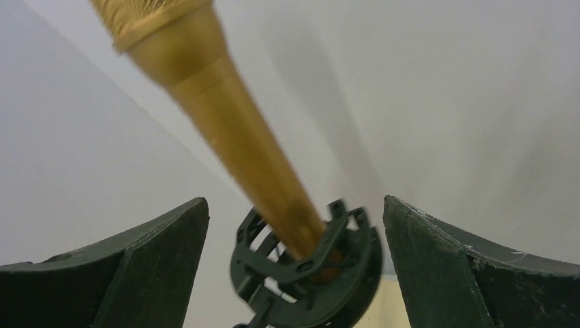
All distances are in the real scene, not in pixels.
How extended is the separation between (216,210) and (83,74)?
9.02 inches

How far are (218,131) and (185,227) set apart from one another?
0.049m

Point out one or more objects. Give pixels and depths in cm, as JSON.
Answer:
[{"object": "gold microphone", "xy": [240, 143], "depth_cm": 15.0}]

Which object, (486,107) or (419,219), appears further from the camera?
(486,107)

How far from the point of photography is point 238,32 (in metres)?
0.229

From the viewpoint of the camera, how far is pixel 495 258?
7.4 centimetres

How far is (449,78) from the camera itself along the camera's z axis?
19.9 cm

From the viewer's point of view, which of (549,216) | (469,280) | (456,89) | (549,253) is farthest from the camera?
(549,253)

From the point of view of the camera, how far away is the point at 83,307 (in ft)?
0.205

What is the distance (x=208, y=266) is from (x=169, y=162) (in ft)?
0.499

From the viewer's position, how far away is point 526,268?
0.062 metres

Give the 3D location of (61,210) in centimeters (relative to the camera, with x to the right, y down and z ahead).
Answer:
(-22.3, 4.1, 28.0)

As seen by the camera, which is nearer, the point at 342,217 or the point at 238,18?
the point at 342,217

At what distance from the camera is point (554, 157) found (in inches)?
8.66

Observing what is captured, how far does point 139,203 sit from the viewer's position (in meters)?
0.341

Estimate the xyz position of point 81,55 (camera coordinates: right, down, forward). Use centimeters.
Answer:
(-22.8, -12.0, 31.2)

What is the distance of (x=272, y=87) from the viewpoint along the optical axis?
0.851 ft

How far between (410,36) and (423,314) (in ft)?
0.531
